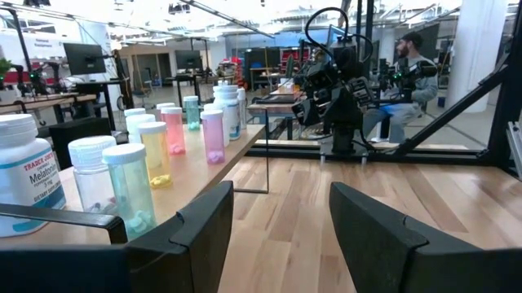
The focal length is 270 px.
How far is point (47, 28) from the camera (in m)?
3.785
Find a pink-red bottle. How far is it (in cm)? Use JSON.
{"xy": [213, 115], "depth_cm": 30.1}
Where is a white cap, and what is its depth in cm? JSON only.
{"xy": [122, 154], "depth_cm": 16.2}
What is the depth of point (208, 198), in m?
0.087
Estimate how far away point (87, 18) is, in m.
4.085
